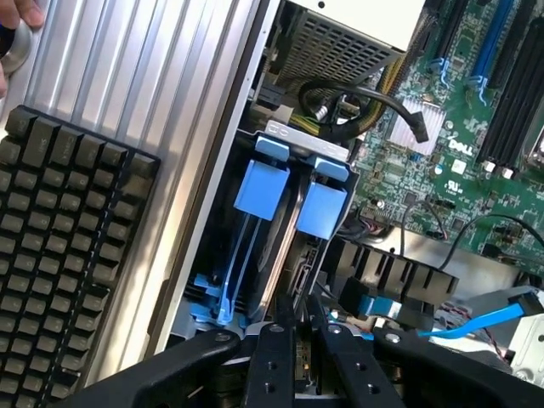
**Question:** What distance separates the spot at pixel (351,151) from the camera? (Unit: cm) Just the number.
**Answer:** 25.8

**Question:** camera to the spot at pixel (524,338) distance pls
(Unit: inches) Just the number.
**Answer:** 10.2

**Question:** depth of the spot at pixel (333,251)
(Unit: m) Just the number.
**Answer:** 0.252

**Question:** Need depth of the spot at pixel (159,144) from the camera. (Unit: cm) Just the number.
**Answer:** 30.7

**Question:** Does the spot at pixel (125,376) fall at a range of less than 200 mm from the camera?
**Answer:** yep

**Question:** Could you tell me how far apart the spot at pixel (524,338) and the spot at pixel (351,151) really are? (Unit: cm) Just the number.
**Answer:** 20.1

